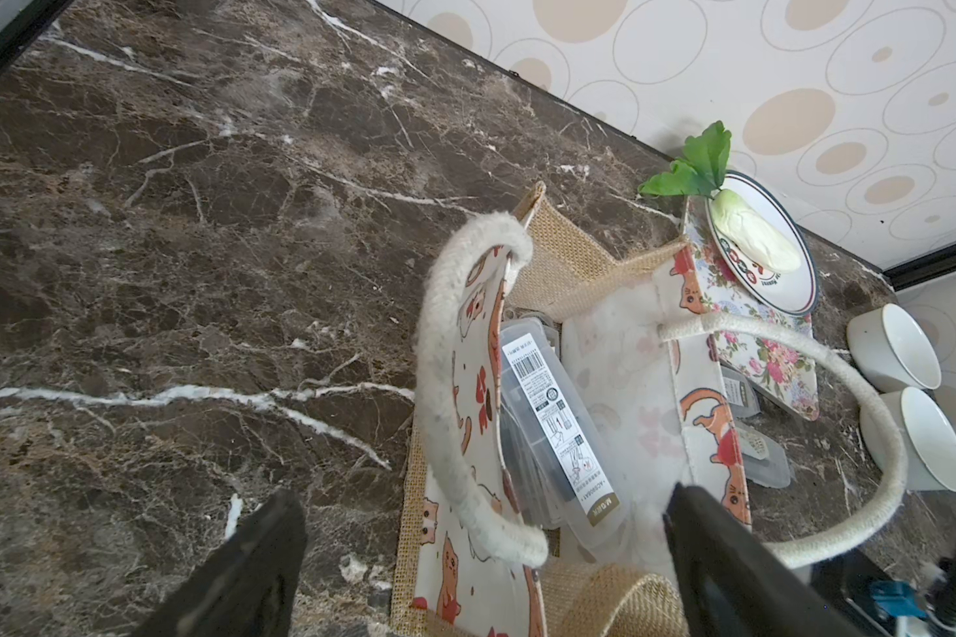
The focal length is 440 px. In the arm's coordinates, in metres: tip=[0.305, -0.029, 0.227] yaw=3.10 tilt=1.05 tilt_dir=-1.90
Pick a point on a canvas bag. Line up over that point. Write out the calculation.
Canvas bag: pixel (471, 598)
Going straight down, the gripper lands at: (438, 516)
Offset right in the picture: about 0.063 m
Offset up in the picture: about -0.030 m
Picture right, in the arm's axes = (cos(yaw), sin(yaw)) = (cos(3.10), sin(3.10)) = (-0.999, 0.042)
Picture up, in the arm's axes = (-sin(yaw), cos(yaw)) = (-0.042, -0.999)
Move = offset right * picture right + offset up * picture up = 0.063 * (-0.999, 0.042) + (-0.030) * (-0.042, -0.999) = (-0.062, 0.033) m
New position = tip + move = (0.305, -0.029) + (-0.062, 0.033) = (0.243, 0.004) m
Length of the move = sqrt((-0.062)^2 + 0.033^2) = 0.070 m
Lined up already (within 0.02 m)? 0.070 >= 0.02, so no
